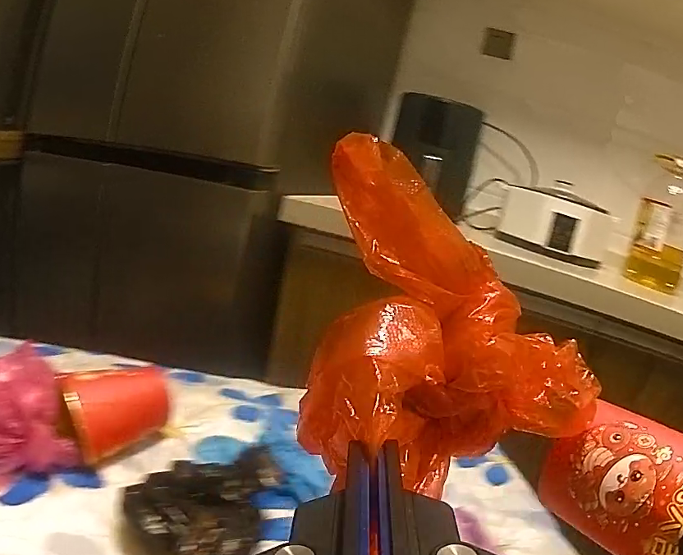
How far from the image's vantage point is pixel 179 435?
0.39 meters

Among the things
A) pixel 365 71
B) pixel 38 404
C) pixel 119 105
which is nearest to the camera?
pixel 38 404

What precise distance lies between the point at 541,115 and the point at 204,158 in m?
0.95

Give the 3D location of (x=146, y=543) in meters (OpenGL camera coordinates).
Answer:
(-0.125, -0.161, -0.267)

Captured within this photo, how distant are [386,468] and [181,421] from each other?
0.35m

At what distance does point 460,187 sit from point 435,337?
3.779 feet

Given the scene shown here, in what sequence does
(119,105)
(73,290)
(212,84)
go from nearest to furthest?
(212,84) → (119,105) → (73,290)

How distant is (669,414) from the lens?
0.81m

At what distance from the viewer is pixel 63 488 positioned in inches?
11.47

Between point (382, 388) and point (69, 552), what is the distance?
9.79 inches

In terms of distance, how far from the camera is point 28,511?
0.846ft

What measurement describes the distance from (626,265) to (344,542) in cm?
129.5

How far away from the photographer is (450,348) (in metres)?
0.14

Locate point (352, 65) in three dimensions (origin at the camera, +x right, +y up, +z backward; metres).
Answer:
(0.020, 0.496, -1.111)

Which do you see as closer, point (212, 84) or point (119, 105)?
point (212, 84)

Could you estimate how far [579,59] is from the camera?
1.27 metres

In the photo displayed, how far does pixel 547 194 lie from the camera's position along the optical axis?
3.541 feet

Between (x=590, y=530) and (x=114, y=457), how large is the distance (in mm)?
326

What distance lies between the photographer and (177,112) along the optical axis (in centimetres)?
89.9

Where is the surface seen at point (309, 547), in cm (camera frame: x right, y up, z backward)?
(-0.6, -4.5, -7.6)

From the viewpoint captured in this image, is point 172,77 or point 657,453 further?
point 172,77

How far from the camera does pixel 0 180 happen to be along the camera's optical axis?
1.13 metres

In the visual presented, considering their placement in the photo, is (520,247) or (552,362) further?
(520,247)
